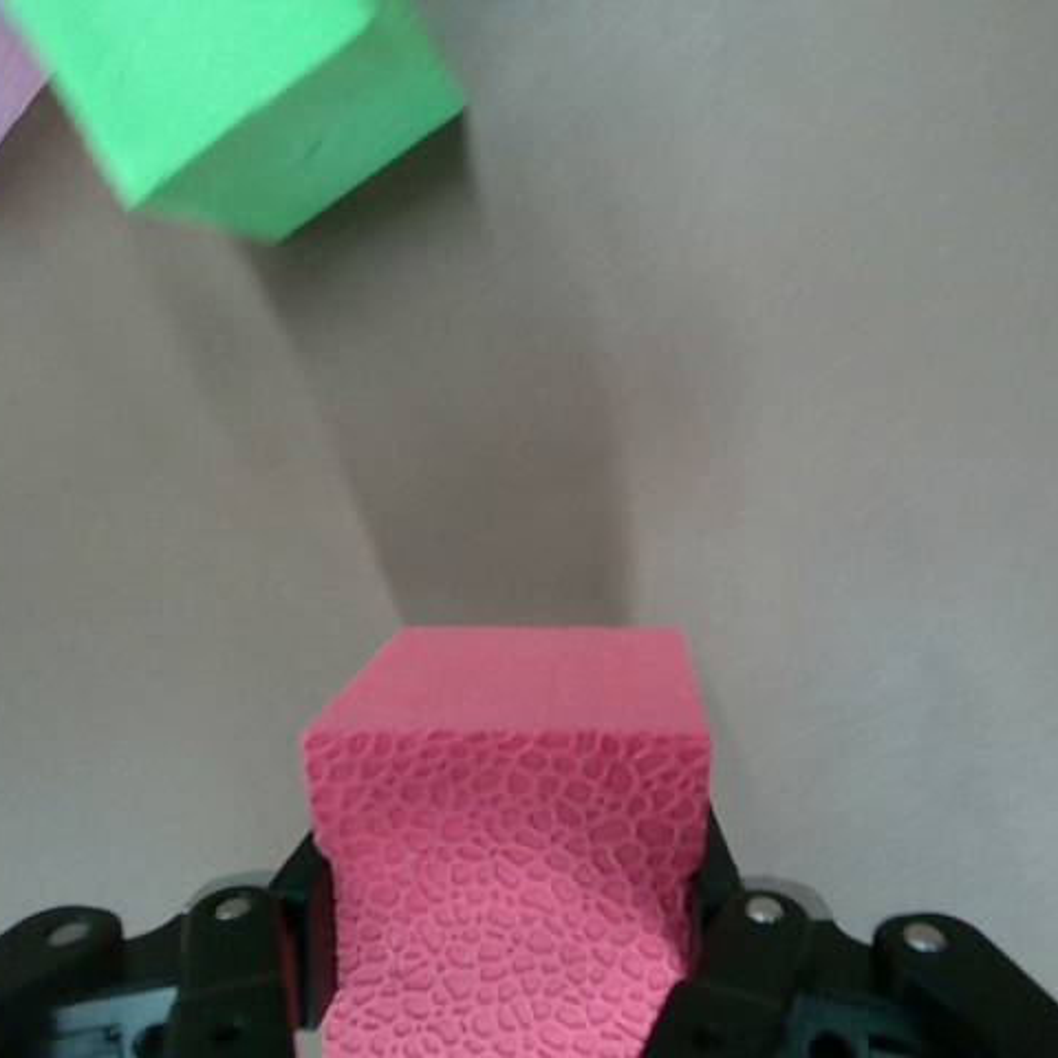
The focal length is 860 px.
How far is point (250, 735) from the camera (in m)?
0.264
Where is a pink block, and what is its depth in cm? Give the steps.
Pixel: (508, 776)
Endpoints: (318, 843), (702, 843)
Size in the image = 702 - 318 = 384 px
Actual size ≈ 5.9 cm
Depth = focal length × actual size / size in the image = 860 × 5.9 / 384 = 13.2 cm
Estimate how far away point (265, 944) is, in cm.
10.6
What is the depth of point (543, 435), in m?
0.227
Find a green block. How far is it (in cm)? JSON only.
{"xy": [232, 115], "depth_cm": 16.6}
